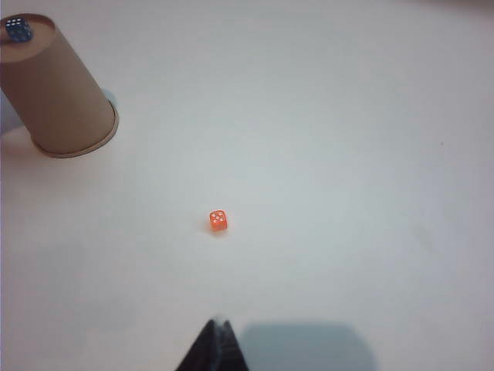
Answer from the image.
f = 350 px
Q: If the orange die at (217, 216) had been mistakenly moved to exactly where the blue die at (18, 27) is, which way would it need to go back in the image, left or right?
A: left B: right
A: B
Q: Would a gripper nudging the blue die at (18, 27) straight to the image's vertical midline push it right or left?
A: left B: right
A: B
